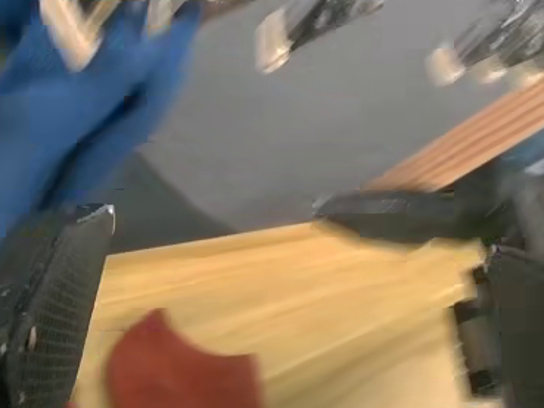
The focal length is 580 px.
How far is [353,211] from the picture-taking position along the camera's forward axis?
0.578ft

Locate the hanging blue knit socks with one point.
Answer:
[44,111]

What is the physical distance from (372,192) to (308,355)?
0.243 metres

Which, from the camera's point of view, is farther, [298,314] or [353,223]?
[298,314]

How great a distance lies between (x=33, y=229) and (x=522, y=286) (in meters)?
0.077

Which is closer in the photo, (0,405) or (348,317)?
(0,405)

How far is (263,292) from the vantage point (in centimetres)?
40.7

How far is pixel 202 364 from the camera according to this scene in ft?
1.116

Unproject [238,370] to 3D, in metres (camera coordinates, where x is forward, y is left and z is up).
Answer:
(0.350, 0.021, -0.101)

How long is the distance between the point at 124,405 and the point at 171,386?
1.18 inches

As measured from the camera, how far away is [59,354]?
0.251ft

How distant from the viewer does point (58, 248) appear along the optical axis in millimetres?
76

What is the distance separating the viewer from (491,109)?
1.922 feet

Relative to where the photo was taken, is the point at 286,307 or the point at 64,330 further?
the point at 286,307

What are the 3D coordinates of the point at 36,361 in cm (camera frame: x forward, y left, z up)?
(6.8, 2.8, -1.9)

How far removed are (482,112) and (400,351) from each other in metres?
0.277

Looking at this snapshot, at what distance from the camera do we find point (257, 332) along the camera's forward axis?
0.383 metres

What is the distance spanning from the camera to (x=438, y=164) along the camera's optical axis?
648 millimetres
